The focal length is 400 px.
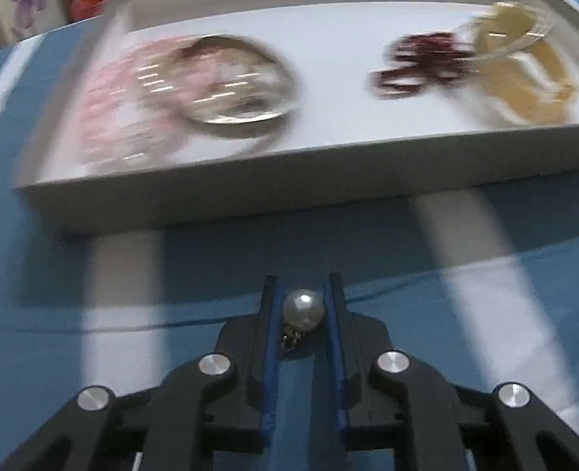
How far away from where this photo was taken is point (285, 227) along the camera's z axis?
0.148 metres

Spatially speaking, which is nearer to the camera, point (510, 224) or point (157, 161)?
point (510, 224)

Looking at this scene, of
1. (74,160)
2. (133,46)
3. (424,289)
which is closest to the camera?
(424,289)

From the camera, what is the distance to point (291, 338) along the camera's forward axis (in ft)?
0.402

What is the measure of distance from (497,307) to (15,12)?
1746 mm

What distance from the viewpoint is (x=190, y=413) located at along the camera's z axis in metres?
0.069

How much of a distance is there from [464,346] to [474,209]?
57mm

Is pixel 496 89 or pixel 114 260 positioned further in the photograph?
pixel 496 89

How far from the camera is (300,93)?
0.191 metres

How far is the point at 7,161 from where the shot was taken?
0.595 feet

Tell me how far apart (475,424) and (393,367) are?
0.022 meters

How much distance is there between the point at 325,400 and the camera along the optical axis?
4.45 inches

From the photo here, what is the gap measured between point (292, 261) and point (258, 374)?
6.2cm

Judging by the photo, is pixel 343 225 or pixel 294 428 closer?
pixel 294 428

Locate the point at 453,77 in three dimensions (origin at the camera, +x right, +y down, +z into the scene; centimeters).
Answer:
(9.0, -8.5, 19.0)

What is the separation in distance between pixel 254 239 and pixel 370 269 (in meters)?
0.044

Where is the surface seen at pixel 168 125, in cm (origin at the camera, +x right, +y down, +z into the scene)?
(-5.5, -4.9, 16.8)

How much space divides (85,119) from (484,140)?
0.181m

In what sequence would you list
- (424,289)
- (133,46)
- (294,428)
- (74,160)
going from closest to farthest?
1. (294,428)
2. (424,289)
3. (74,160)
4. (133,46)

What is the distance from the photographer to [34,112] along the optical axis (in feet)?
0.671

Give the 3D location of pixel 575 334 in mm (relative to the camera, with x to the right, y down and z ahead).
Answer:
(103, 40, 114)

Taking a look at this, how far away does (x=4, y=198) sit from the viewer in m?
0.166

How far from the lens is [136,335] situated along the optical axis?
0.418 ft
